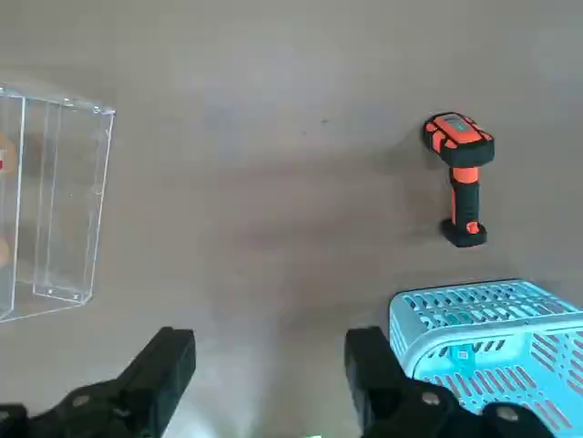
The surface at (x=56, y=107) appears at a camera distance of 50 centimeters.
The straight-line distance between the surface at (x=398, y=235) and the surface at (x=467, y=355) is 25 centimeters.
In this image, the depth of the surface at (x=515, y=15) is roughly 50 centimeters.
